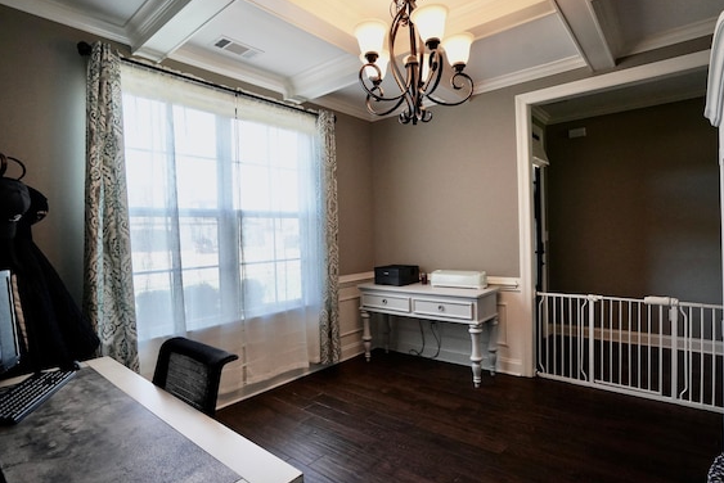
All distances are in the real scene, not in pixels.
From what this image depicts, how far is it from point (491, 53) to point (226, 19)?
1.81m

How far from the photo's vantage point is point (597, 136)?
13.8ft

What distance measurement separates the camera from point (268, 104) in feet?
9.99

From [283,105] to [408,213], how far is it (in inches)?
62.8

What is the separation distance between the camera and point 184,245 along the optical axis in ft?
8.52

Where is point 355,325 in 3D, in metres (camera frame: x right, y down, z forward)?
(-0.06, 0.87, 3.92)

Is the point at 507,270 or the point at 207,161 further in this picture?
the point at 507,270

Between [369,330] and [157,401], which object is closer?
[157,401]

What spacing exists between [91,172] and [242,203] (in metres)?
0.96

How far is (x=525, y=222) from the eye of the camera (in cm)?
313

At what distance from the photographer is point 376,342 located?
4108 millimetres

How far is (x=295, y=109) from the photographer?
322 centimetres

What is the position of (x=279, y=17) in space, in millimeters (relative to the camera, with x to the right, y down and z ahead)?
(-438, -1204, 2034)

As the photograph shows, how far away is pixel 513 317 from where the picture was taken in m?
3.23

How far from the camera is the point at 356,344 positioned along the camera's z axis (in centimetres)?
394

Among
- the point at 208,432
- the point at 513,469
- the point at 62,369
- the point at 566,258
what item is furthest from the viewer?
the point at 566,258

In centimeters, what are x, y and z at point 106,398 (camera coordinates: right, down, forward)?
(-88, 54, 136)

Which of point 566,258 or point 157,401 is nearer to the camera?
point 157,401

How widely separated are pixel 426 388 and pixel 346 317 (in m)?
1.11

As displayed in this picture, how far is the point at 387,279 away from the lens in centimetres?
361

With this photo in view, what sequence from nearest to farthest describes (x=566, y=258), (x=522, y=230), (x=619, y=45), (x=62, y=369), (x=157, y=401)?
1. (x=157, y=401)
2. (x=62, y=369)
3. (x=619, y=45)
4. (x=522, y=230)
5. (x=566, y=258)

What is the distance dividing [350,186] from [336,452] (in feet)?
8.07

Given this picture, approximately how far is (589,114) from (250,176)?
382cm
